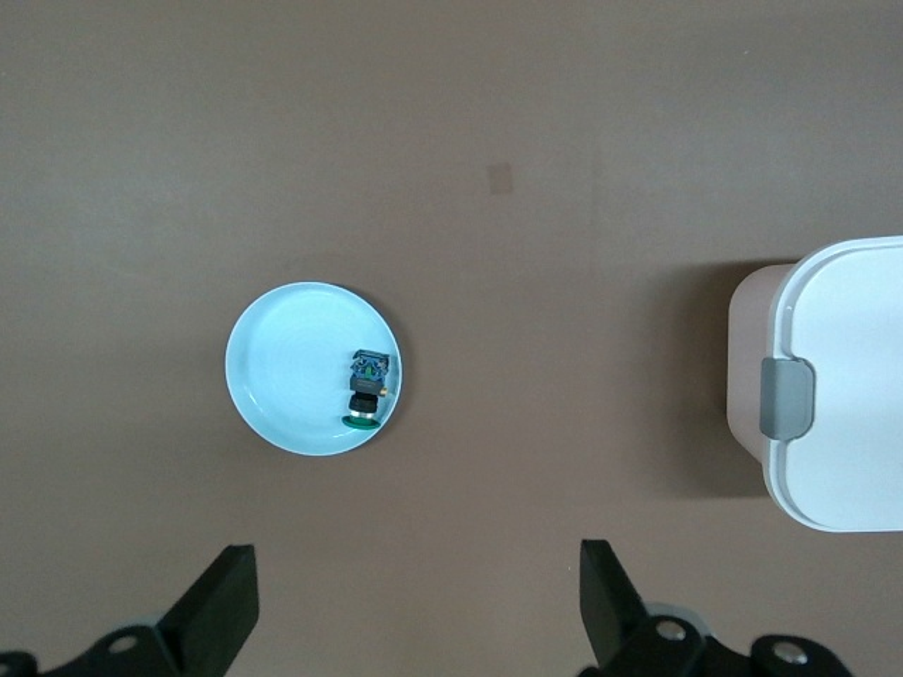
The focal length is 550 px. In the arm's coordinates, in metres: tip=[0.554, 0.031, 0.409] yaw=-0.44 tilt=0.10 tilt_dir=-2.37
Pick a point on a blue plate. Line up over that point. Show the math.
Blue plate: pixel (297, 339)
Where the gripper would land: (459, 333)
Gap right in the picture ~ -0.171 m
Gap up in the picture ~ -0.003 m
Picture right, in the arm's axes = (cos(yaw), sin(yaw)) = (cos(-0.44), sin(-0.44)) = (0.905, -0.426)
Picture up, in the arm's axes = (-sin(yaw), cos(yaw)) = (0.426, 0.905)
Move = gap right * picture right + gap up * picture up = -0.171 * (0.905, -0.426) + (-0.003) * (0.426, 0.905) = (-0.156, 0.070) m
Goal = tip + move = (0.554, 0.031) + (-0.156, 0.070) = (0.398, 0.101) m
Distance to move = sqrt((-0.156)**2 + 0.070**2) = 0.171 m
Lined up before the move (within 0.02 m)? 0.171 >= 0.02, so no
